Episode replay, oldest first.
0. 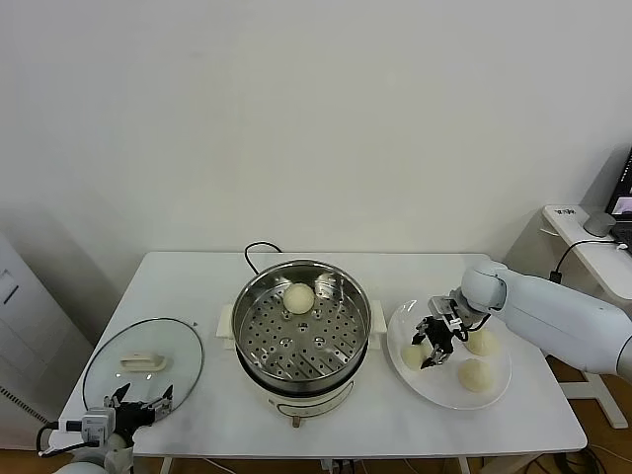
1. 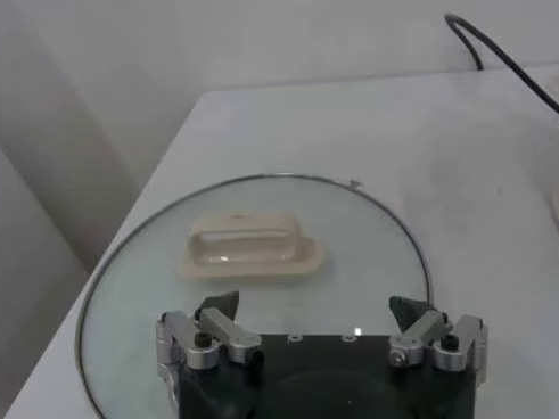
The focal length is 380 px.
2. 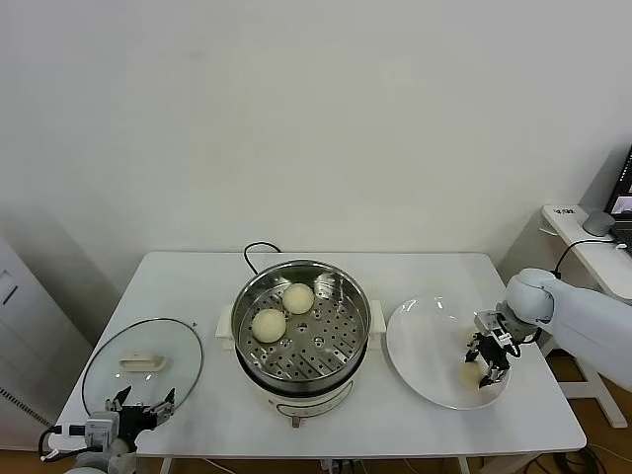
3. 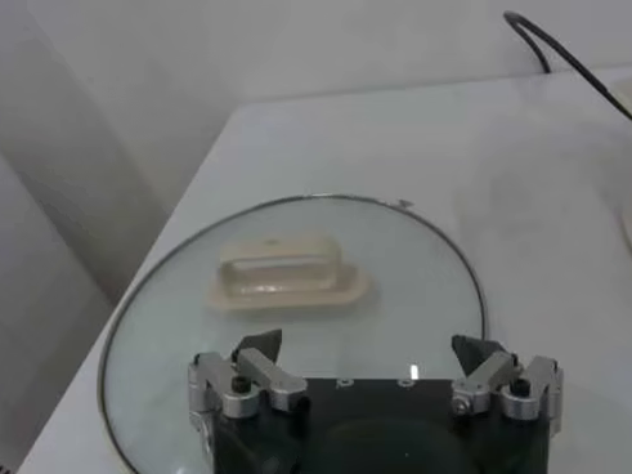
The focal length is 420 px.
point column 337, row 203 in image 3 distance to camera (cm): 41
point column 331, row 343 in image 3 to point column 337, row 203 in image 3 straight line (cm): 16
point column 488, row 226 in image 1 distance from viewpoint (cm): 33
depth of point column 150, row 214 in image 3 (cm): 80
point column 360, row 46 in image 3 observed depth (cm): 58
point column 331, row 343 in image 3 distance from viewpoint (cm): 30
